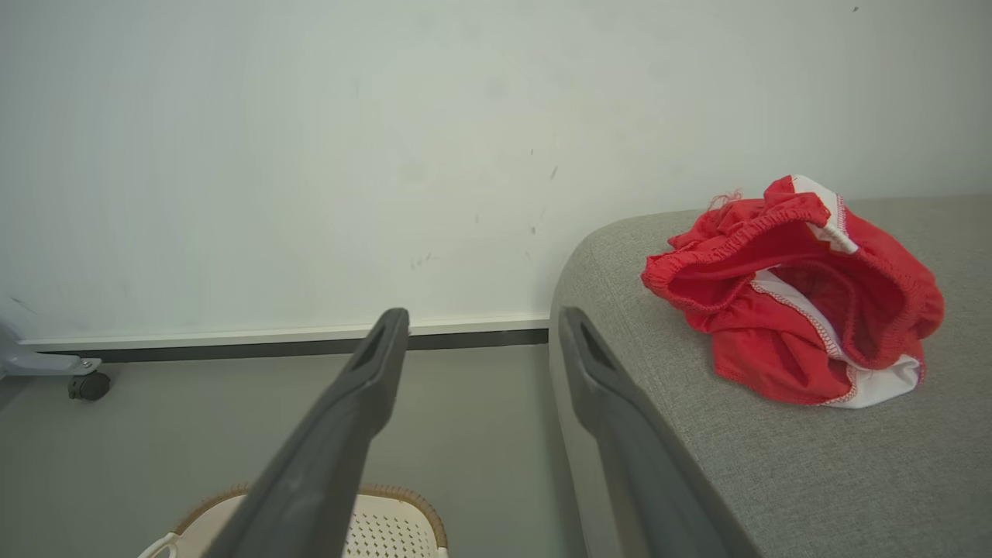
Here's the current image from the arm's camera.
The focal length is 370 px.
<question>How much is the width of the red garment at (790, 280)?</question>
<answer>13.1 centimeters.</answer>
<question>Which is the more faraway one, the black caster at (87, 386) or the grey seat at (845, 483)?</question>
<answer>The black caster.</answer>
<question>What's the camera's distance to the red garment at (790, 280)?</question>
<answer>25.1 centimeters.</answer>
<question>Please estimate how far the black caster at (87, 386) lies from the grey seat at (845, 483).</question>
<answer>108.4 centimeters.</answer>
